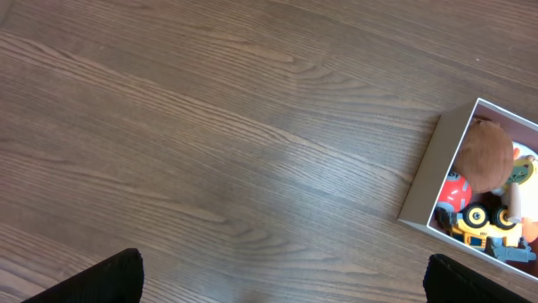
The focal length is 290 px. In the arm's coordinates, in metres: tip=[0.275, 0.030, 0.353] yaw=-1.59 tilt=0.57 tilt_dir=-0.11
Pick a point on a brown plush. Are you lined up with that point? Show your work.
Brown plush: at (484, 159)
Where the gripper would land: (272, 207)
Error right in the image ~ 0.287 m
Error up in the image ~ 0.070 m
Image right, in the arm's axes = (cos(yaw), sin(yaw)) = (cos(-1.59), sin(-1.59)) = (-0.019, -1.000)
Image up, in the arm's axes = (-sin(yaw), cos(yaw)) = (1.000, -0.019)
Move = error right * image right + error up * image up = 0.287 * (-0.019, -1.000) + 0.070 * (1.000, -0.019) = (0.065, -0.288) m
Goal = tip + move = (0.275, 0.030) + (0.065, -0.288) = (0.340, -0.258) m
Length of the move = sqrt(0.065**2 + (-0.288)**2) = 0.295 m
Lined up (within 0.02 m)? 0.295 >= 0.02, so no
